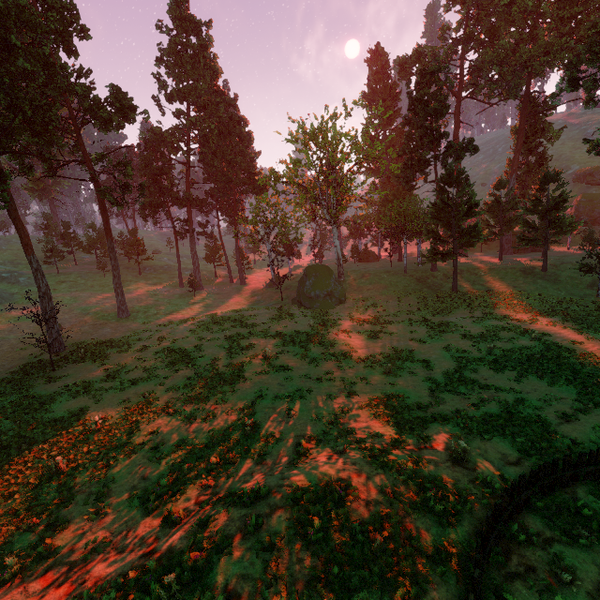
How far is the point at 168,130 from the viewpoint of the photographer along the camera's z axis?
154 feet

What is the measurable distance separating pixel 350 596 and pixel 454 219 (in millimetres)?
34918

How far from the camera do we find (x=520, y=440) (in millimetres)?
12414

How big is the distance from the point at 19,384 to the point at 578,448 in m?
32.1

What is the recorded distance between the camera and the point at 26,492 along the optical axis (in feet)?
39.1

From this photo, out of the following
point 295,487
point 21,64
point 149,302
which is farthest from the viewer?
point 149,302

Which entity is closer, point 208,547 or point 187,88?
point 208,547

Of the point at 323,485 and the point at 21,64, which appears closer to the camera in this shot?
the point at 323,485

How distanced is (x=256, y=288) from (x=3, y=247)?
5693 cm

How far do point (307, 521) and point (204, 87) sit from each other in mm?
52020

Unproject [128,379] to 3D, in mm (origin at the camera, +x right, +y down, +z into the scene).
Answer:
(-11959, 5537, 20969)

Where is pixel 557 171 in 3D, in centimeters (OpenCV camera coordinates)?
(2817, -1411, 3284)

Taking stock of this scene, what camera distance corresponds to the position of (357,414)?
1546 centimetres

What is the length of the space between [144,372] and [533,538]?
22.4 m

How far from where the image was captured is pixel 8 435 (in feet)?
51.1

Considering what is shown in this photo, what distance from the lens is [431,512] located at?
8898 millimetres

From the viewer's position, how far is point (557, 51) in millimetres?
39688

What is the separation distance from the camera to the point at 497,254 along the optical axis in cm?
5078

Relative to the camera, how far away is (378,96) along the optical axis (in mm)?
61375

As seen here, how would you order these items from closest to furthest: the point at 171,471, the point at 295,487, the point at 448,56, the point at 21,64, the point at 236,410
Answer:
1. the point at 295,487
2. the point at 171,471
3. the point at 236,410
4. the point at 21,64
5. the point at 448,56

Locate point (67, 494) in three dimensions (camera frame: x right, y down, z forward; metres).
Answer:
(-9.06, 7.59, 11.71)

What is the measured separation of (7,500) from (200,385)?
30.9 ft

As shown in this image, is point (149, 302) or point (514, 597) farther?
point (149, 302)
